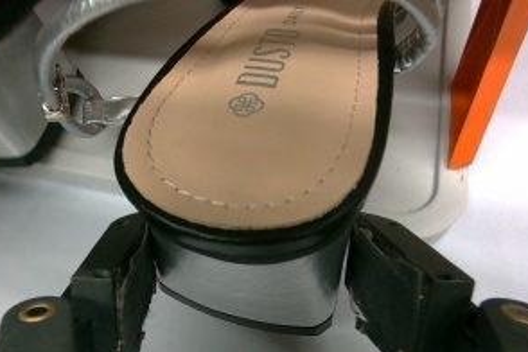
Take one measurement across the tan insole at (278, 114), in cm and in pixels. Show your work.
True span ≈ 5.0 cm
Opposite edges: (135, 114), (374, 114)
Span in the image = 374 - 135 = 239 px
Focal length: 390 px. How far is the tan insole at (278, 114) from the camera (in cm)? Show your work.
Distance = focal length * true span / span in the image = 390 * 5.0 / 239 = 8.2 cm
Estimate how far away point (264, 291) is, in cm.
8.0
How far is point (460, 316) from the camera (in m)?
0.066
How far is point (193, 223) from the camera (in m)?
0.069
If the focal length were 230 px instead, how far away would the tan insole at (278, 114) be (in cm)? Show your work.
Distance = focal length * true span / span in the image = 230 * 5.0 / 239 = 4.8 cm
